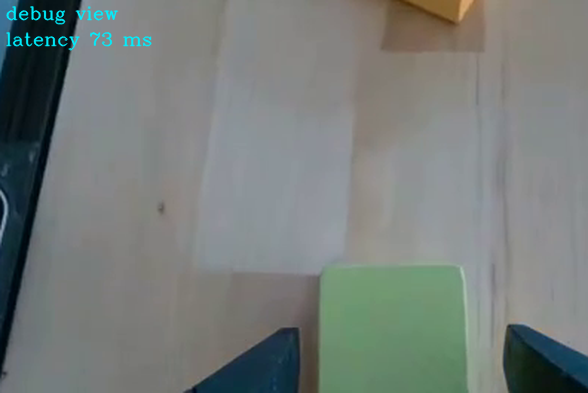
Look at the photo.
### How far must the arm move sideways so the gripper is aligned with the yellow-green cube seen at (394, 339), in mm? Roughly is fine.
Left 4 mm

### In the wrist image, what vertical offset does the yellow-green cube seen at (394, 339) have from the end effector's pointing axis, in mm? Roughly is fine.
Up 6 mm

